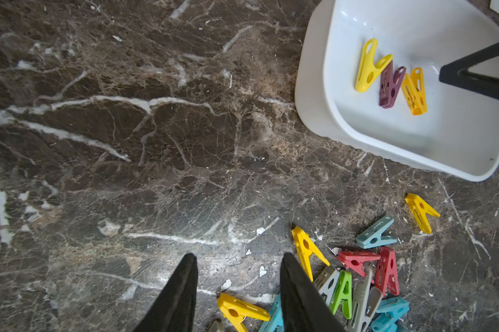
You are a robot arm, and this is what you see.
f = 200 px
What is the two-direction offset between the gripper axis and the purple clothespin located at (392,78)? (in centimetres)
18.6cm right, 5.1cm up

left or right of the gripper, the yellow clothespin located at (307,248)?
right

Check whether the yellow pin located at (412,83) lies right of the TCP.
yes

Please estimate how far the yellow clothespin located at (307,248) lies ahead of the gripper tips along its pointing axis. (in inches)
about 3.3in

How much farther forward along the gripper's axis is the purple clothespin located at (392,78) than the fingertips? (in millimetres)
about 191mm

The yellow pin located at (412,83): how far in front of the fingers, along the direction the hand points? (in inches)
about 7.9in

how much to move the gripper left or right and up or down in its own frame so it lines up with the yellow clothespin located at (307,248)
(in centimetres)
7.4cm right, 9.4cm down

